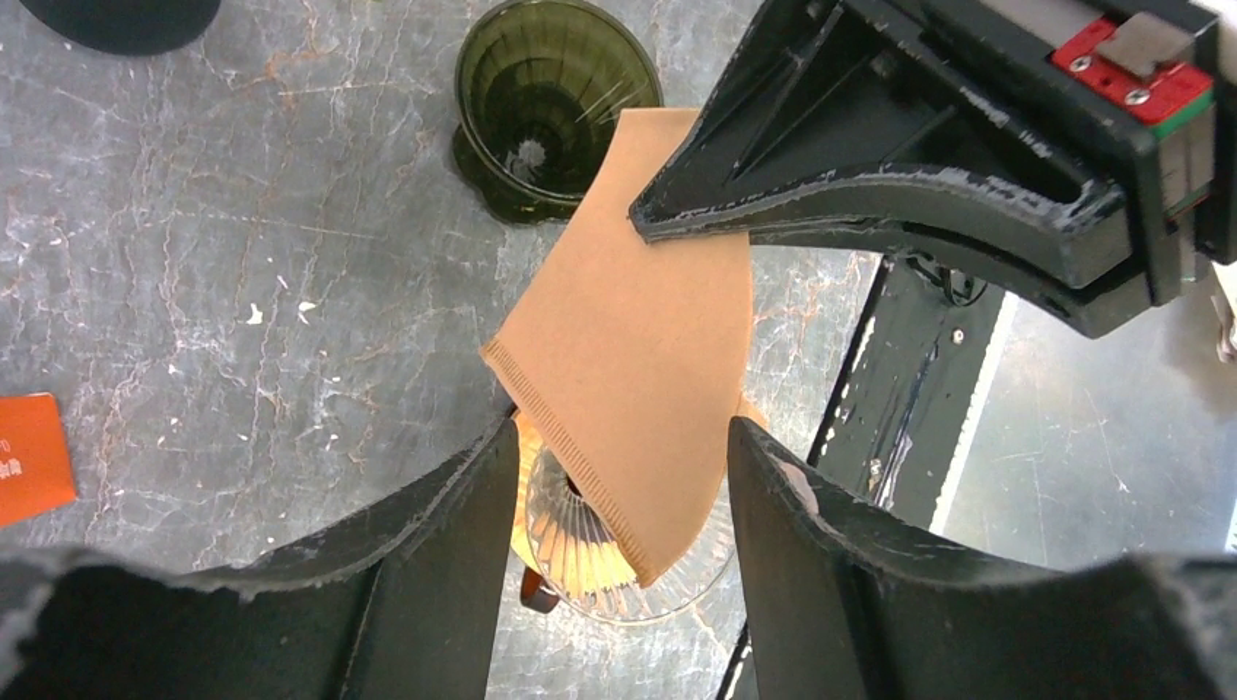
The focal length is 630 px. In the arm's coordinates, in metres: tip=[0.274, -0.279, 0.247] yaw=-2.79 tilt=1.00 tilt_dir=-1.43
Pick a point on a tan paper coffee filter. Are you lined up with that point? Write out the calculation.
Tan paper coffee filter: pixel (616, 353)
Where the gripper would land if lowered straight down: (588, 426)
Offset right in the image ≈ 0.009 m
Offset up in the image ≈ 0.020 m
Image right, in the arm's axes = (cos(yaw), sin(yaw)) = (cos(-2.79), sin(-2.79)) = (-0.939, -0.344)
Image up, in the arm's axes = (-sin(yaw), cos(yaw)) = (0.344, -0.939)
Move = offset right × image right + offset up × image up = 0.009 × (-0.939, -0.344) + 0.020 × (0.344, -0.939) = (-0.002, -0.022) m
Target = tip + move = (0.274, -0.279) + (-0.002, -0.022) = (0.272, -0.301) m
Distance to move = √((-0.002)² + (-0.022)²) = 0.022 m
Lined up (within 0.02 m)? 0.022 ≥ 0.02, so no
